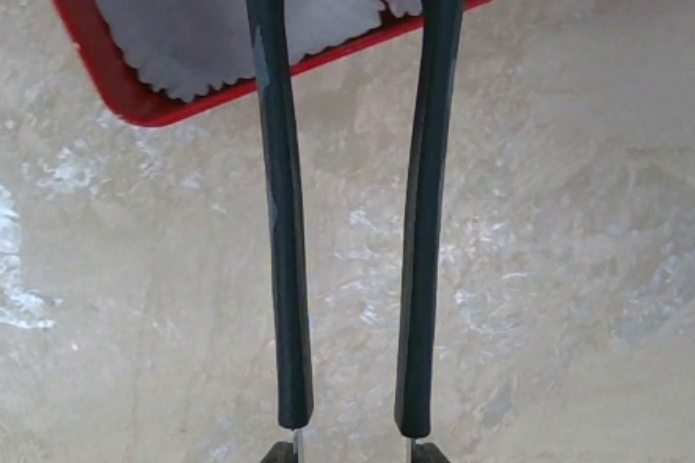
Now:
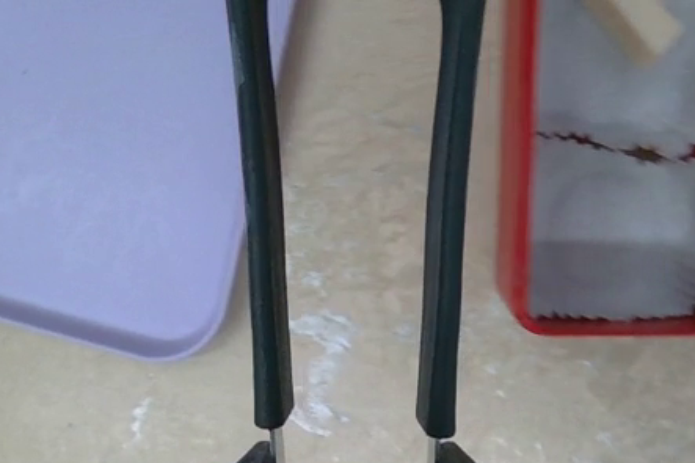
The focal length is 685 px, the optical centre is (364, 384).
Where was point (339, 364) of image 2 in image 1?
[17, 241]
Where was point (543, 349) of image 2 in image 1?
[242, 135]
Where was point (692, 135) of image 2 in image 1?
out of view
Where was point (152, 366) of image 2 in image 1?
out of view
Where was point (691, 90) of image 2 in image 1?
out of view
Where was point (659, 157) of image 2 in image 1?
out of view
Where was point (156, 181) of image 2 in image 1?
out of view
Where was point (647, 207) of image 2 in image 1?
out of view
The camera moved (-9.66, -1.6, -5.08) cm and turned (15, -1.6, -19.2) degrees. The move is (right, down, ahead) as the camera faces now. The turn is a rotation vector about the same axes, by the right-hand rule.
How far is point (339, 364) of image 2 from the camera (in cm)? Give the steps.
Same point in image 1: (17, 241)
Lens distortion: small
With the camera's turn undone = (17, 241) rotated by (-15, 1.6, 19.2) degrees = (87, 323)
Disparity in x = 87 − 339 = -252 px
Pixels from centre = 87 − 364 = -277 px
Depth = (focal length × move right − pixels from centre × move ahead) ÷ disparity = (685 × (-9.66) − (-277) × (-5.08)) ÷ (-252) = (-6617.1 − 1407.16) ÷ (-252) = -8024.26 ÷ (-252) = 31.8 cm
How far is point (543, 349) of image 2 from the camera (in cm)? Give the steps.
Same point in image 1: (242, 135)
Lens distortion: small
With the camera's turn undone = (242, 135) rotated by (-15, 1.6, 19.2) degrees = (322, 301)
Disparity in x = 322 − 543 = -221 px
Pixels from centre = 322 − 364 = -42 px
Depth = (focal length × move right − pixels from centre × move ahead) ÷ disparity = (685 × (-9.66) − (-42) × (-5.08)) ÷ (-221) = (-6617.1 − 213.36) ÷ (-221) = -6830.46 ÷ (-221) = 30.9 cm
